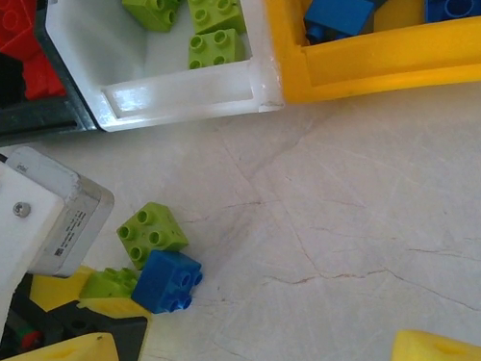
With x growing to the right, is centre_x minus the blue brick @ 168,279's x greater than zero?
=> yes
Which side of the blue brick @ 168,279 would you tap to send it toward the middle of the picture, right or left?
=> left
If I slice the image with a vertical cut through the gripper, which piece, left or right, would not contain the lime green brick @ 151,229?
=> right
